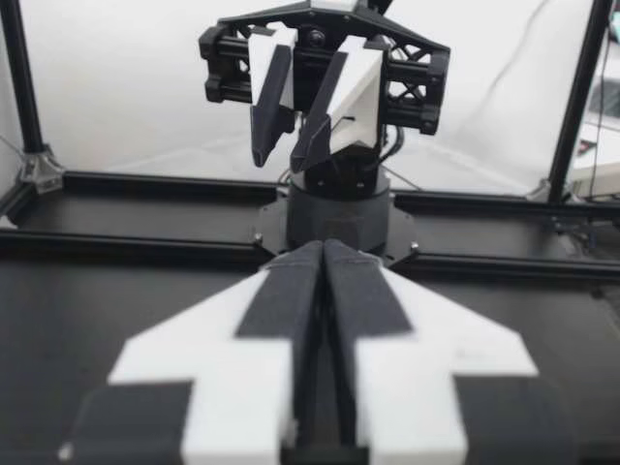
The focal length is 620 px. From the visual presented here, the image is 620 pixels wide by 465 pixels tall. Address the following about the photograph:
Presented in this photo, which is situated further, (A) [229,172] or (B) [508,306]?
(A) [229,172]

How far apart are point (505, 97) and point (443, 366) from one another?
32.27 inches

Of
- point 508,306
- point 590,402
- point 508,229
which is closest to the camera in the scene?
point 590,402

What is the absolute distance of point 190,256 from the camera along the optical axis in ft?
2.255

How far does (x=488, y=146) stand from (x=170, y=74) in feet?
1.445

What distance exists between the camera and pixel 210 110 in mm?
831

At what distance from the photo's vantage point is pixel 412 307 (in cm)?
8.0

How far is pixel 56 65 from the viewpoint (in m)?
0.760

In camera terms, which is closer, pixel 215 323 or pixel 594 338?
pixel 215 323

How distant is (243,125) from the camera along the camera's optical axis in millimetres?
848

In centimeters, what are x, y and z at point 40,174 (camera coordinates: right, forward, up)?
(-35.4, 75.8, 6.5)

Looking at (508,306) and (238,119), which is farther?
(238,119)

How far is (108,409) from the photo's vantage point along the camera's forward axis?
5.7 centimetres

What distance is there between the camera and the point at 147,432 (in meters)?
0.054

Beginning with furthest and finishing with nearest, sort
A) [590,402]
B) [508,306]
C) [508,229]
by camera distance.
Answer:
[508,229] → [508,306] → [590,402]

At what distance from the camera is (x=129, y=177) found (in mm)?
789

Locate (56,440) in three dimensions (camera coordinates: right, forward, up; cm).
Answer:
(-21.3, 48.2, -16.6)

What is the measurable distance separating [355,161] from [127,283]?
10.66 inches

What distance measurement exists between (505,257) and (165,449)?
693mm

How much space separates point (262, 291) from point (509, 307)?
1.981 ft

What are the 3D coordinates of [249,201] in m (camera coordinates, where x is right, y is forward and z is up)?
(-0.101, 0.790, 0.035)

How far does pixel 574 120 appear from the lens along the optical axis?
79.2 cm

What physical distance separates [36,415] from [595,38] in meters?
0.727
